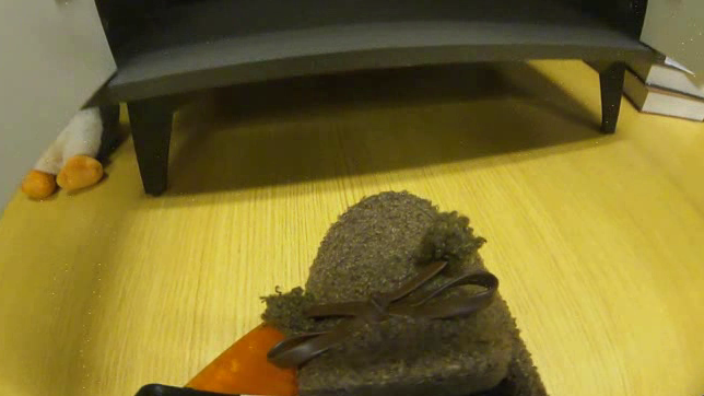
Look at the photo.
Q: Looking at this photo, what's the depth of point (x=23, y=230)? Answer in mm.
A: 236 mm
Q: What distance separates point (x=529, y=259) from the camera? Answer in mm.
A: 221 mm
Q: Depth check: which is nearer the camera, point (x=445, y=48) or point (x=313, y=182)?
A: Point (x=445, y=48)
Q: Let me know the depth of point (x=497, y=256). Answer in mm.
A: 226 mm
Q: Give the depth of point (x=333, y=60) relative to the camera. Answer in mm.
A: 196 mm
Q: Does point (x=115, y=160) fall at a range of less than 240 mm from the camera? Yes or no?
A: No
